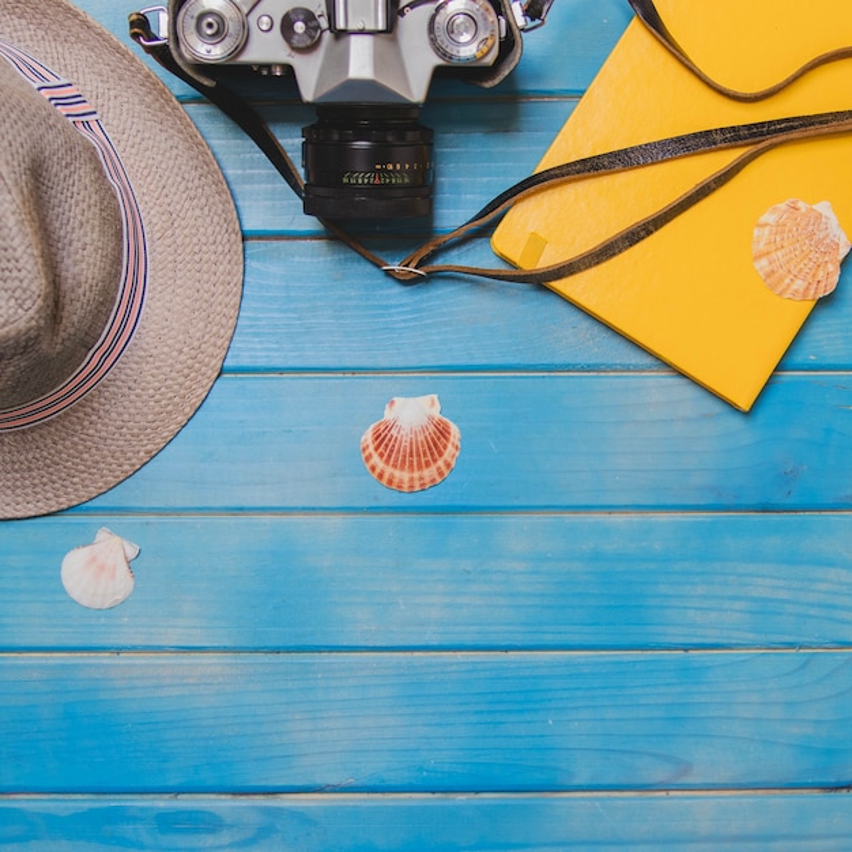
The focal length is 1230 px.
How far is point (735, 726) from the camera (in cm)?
65.2
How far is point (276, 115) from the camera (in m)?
0.619
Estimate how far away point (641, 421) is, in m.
0.638
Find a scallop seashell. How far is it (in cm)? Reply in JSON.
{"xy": [799, 249], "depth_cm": 61.0}
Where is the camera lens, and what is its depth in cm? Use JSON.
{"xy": [368, 164], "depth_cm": 56.8}
